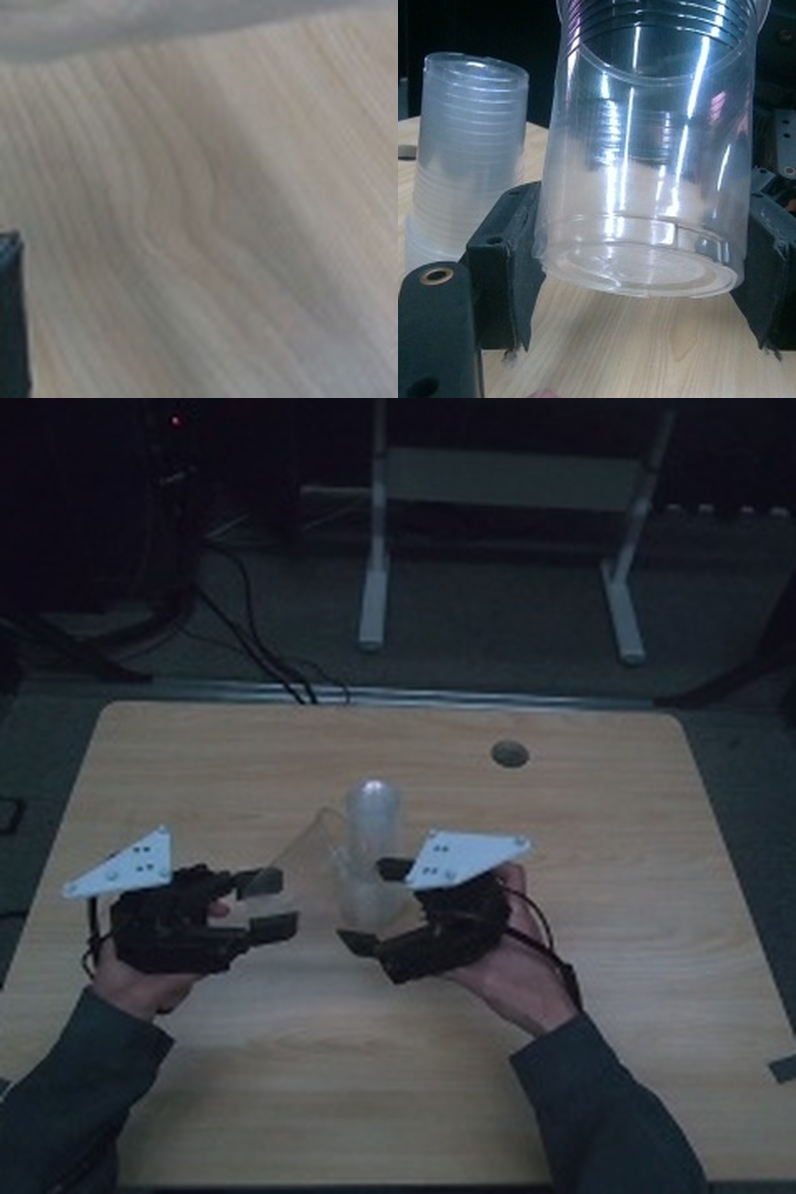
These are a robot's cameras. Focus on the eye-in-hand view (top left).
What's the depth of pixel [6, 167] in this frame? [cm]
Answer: 35.3 centimeters
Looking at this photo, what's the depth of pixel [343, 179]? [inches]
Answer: 13.6 inches
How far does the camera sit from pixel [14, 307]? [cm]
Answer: 9.5 centimeters
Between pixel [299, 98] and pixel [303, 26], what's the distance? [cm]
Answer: 5.7 centimeters
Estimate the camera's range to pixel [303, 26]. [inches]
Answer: 16.8 inches
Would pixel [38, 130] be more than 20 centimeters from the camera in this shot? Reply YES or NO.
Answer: YES
